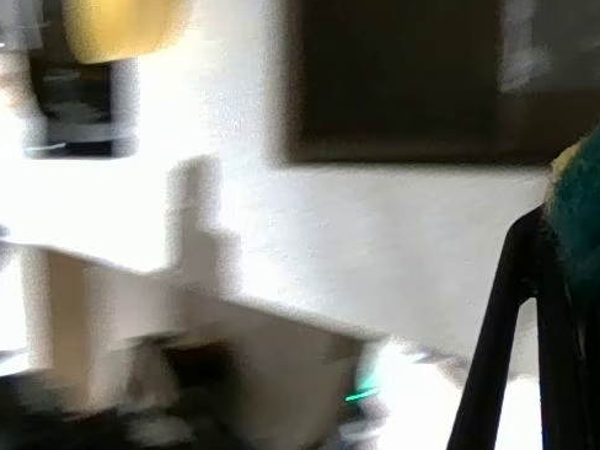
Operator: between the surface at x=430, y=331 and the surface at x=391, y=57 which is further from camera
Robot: the surface at x=391, y=57
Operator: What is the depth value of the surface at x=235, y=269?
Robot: approximately 66.1 cm
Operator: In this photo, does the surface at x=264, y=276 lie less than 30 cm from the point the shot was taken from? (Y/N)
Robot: N
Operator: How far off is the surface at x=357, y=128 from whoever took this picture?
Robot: approximately 59.1 cm
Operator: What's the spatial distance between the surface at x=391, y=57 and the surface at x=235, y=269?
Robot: approximately 20.8 cm
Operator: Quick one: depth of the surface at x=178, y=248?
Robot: approximately 74.2 cm
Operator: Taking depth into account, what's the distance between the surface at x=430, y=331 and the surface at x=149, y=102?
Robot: approximately 43.4 cm
